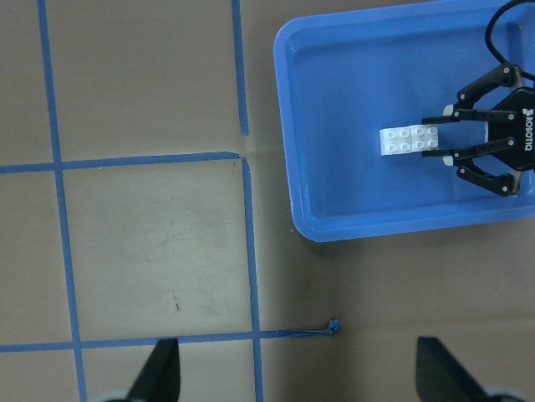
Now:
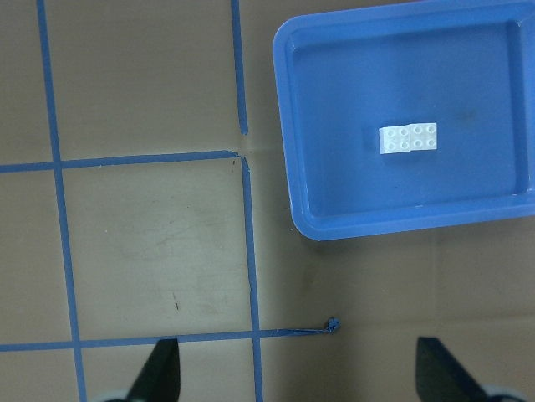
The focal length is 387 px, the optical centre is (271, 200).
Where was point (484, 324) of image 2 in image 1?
[484, 325]
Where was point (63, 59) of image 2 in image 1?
[63, 60]
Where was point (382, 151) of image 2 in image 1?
[383, 152]
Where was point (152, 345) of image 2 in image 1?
[152, 345]
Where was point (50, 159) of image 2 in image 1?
[51, 160]
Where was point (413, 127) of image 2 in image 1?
[414, 128]
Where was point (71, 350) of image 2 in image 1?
[71, 351]
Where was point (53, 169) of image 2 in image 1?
[53, 170]
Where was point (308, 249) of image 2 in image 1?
[309, 251]
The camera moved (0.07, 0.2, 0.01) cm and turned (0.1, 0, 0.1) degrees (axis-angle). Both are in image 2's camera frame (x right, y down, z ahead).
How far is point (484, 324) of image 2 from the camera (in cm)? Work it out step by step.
Match in image 1: (484, 325)
Lens distortion: small
With the camera's turn undone = (484, 325) rotated by (-0.1, 0, -0.1) degrees = (484, 325)
Shift in y = 325 − 324 = 1 px, too small to triangulate
Depth ≈ 51.7 cm
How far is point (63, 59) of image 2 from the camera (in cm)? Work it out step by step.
Match in image 1: (63, 60)
Lens distortion: small
With the camera's turn undone = (63, 60) rotated by (-0.1, 0, -0.1) degrees = (63, 61)
Shift in y = 61 − 59 = 2 px, too small to triangulate
Depth ≈ 48.6 cm
